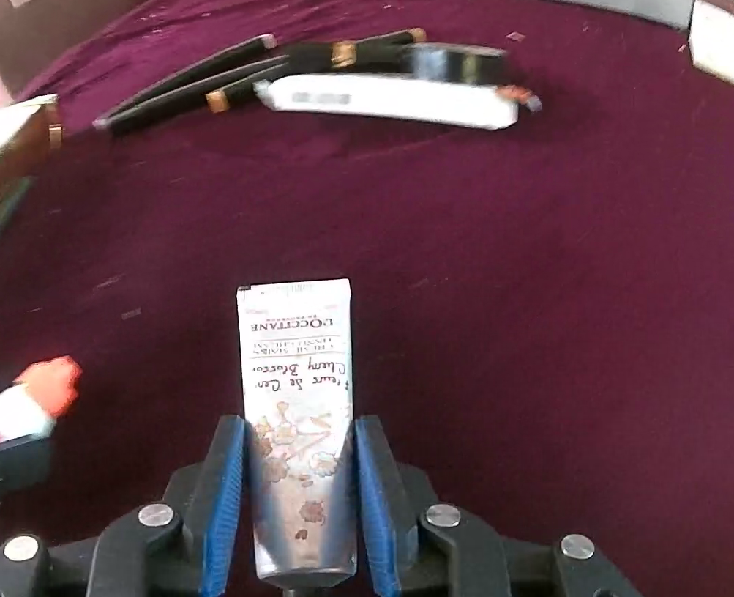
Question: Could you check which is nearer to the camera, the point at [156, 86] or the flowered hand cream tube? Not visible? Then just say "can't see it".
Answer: the flowered hand cream tube

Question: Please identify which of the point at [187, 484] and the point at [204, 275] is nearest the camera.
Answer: the point at [187, 484]

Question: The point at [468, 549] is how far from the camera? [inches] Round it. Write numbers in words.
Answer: three inches

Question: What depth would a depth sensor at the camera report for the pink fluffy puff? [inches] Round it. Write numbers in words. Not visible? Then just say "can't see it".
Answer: can't see it

